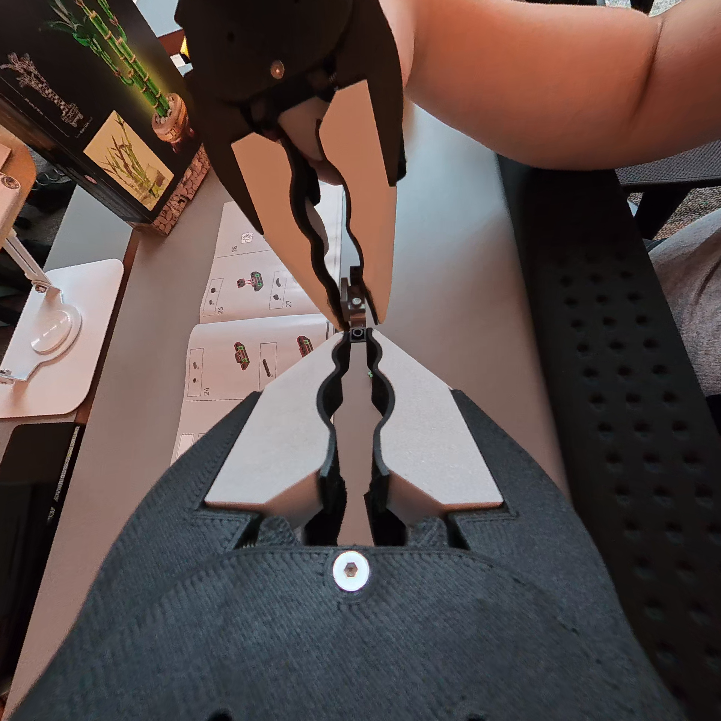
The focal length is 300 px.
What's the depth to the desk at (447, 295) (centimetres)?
31.2 cm
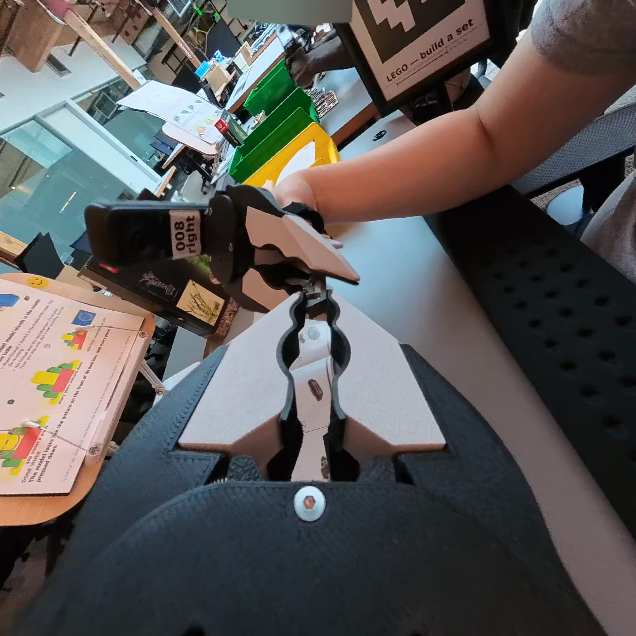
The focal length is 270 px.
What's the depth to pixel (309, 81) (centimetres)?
93.2 cm
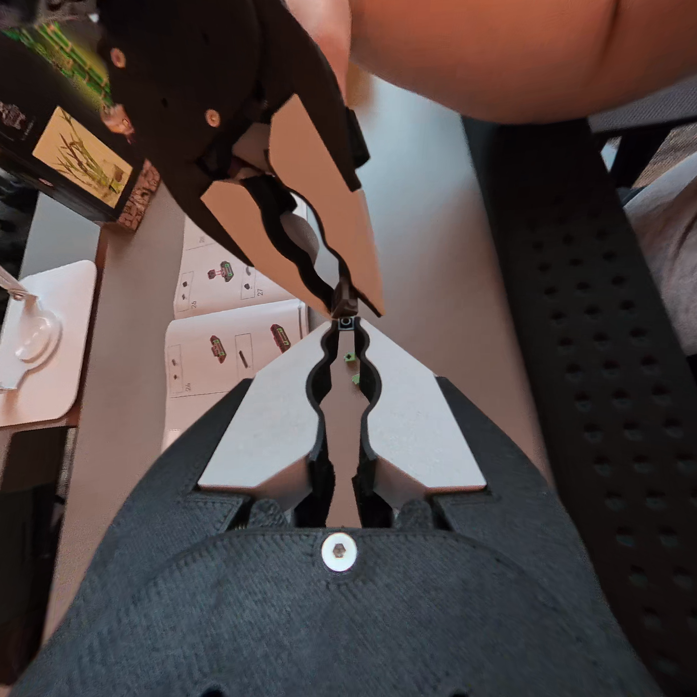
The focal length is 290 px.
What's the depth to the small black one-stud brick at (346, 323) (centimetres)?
15.4 cm
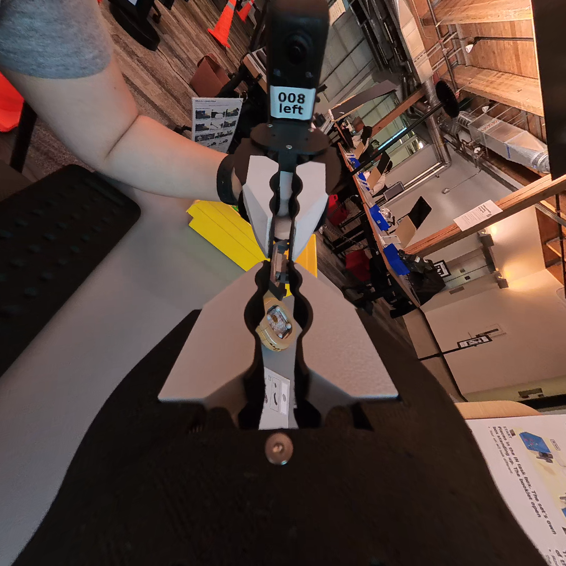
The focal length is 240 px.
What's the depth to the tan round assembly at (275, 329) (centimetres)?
44.0 cm
